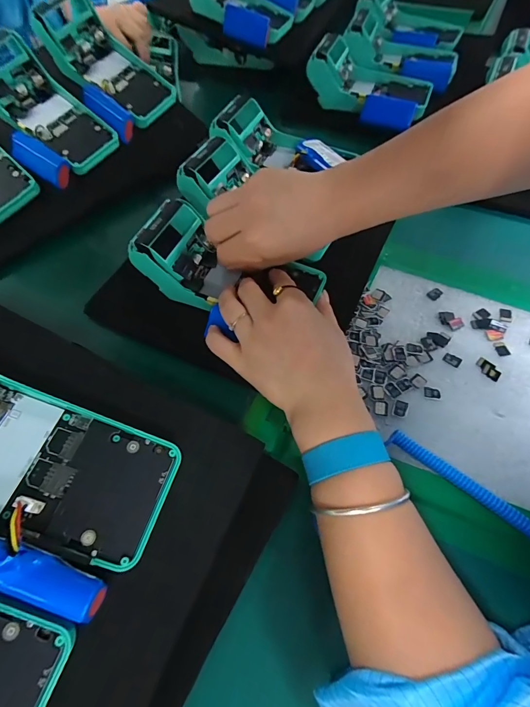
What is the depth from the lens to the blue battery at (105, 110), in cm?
44.1
